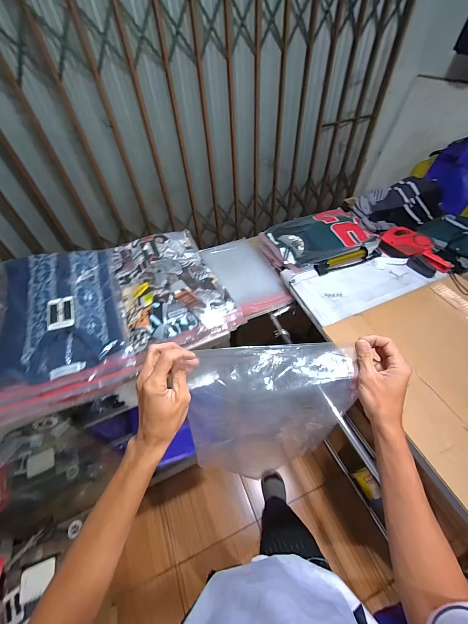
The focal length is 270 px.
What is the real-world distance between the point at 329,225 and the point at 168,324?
2.472 feet

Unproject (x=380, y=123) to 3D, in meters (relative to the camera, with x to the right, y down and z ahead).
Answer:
(0.960, -1.238, 1.752)

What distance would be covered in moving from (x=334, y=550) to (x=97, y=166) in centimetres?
213.8

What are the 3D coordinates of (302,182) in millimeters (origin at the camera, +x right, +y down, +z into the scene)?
(497, -934, 1926)

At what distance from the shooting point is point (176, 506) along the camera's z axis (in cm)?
129.1

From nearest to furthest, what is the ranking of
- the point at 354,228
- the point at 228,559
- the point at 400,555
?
the point at 400,555 < the point at 354,228 < the point at 228,559

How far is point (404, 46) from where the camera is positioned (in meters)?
1.47

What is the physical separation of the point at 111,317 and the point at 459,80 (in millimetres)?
1991

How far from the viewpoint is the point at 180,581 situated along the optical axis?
113.4cm

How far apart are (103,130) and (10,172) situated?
1.709ft

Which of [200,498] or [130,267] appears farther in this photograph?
[200,498]

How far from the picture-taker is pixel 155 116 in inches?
53.55

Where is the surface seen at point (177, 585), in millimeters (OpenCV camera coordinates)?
(-239, 1154, 1128)

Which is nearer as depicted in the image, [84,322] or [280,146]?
[84,322]

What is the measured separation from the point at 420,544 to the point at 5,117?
189.5cm

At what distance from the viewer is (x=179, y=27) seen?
45.99 inches

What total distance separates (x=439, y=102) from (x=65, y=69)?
1.86m

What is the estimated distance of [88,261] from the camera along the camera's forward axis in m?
0.73

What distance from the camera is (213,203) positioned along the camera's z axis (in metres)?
1.79

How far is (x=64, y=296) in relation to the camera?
0.63 m

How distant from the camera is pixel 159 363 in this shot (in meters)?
0.35

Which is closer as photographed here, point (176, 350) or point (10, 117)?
point (176, 350)

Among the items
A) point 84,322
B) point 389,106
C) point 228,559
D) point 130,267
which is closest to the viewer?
point 84,322
